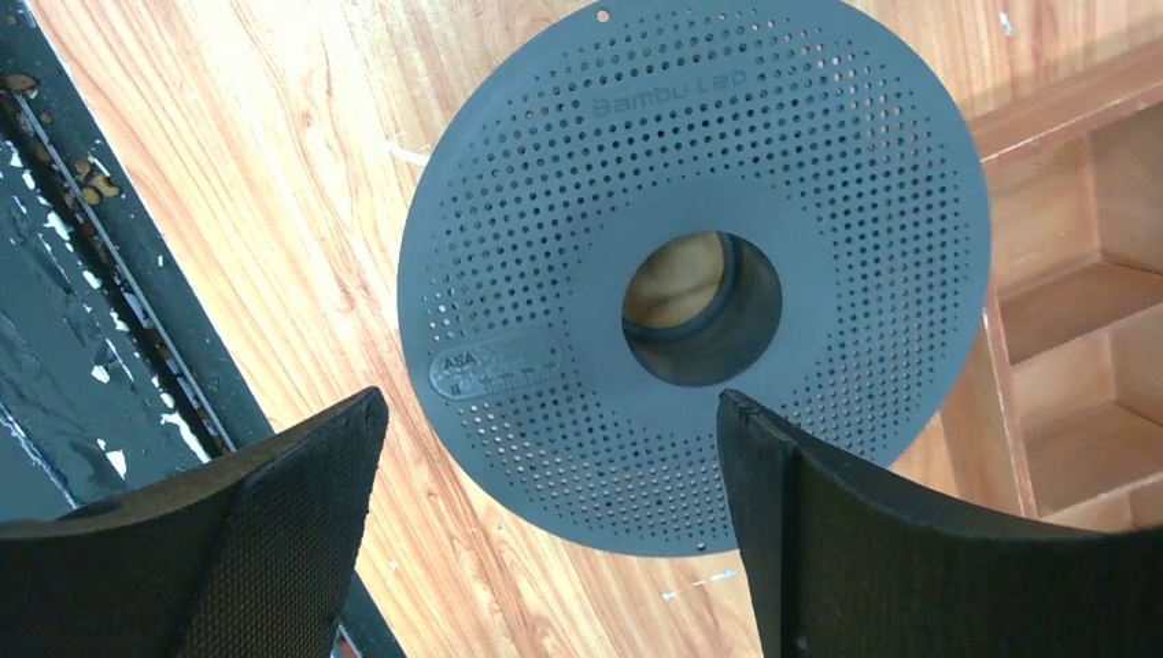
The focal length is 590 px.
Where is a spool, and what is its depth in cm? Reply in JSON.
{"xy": [741, 122], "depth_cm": 17.5}
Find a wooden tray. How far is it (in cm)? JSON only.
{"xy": [1052, 411], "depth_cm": 29.9}
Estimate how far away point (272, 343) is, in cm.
25.5
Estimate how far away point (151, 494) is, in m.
0.08
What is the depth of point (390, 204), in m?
0.24
